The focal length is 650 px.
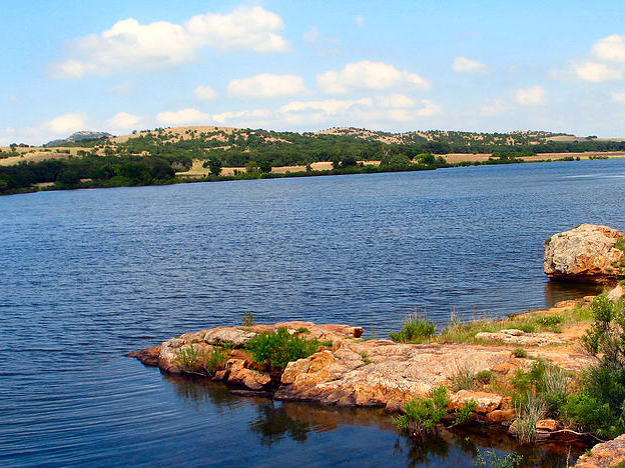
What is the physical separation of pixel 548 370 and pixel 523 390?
747mm

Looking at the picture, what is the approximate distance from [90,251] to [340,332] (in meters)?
29.7

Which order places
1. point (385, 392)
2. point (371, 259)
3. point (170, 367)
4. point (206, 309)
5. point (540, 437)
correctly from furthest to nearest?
point (371, 259)
point (206, 309)
point (170, 367)
point (385, 392)
point (540, 437)

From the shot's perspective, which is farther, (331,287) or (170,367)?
(331,287)

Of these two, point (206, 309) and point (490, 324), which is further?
point (206, 309)

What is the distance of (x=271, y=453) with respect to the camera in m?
13.2

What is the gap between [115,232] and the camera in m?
55.3

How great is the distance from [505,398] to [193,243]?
113ft

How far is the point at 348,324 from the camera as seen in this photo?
878 inches

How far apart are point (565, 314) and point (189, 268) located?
71.2ft

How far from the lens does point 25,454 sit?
1370 cm

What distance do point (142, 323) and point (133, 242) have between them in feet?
80.3

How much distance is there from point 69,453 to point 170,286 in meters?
17.4

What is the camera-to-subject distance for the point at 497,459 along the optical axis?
11.9 metres

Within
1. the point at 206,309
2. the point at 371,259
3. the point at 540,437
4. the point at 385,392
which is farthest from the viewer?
the point at 371,259

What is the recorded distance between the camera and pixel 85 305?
91.5 feet

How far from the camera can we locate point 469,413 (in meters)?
13.6

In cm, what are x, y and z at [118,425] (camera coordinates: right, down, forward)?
(-451, 448, 1514)

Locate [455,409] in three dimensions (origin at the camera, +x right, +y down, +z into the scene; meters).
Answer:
(3.16, 3.89, 13.96)

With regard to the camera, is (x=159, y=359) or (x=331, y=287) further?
(x=331, y=287)

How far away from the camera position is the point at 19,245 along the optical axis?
164 feet

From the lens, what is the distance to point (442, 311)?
23.4 meters

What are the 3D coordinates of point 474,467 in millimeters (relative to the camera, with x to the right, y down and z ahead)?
(3078, 4453, 11935)
